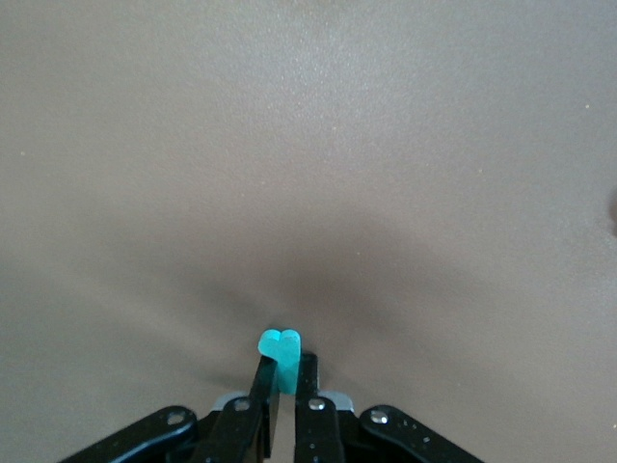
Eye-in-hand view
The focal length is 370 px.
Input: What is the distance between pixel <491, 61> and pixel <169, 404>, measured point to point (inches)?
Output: Straight line: 7.2 in.
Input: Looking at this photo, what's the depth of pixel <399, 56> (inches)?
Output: Pixel <399, 56> sits about 5.2 in away.
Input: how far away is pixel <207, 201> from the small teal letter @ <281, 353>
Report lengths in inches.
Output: Roughly 2.6 in in a straight line.
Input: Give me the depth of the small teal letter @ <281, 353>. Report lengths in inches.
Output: 5.7 in from the camera.
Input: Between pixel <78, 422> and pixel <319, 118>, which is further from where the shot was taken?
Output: Pixel <78, 422> sits farther back.
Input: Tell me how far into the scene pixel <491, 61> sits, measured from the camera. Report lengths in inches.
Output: Approximately 5.2 in.
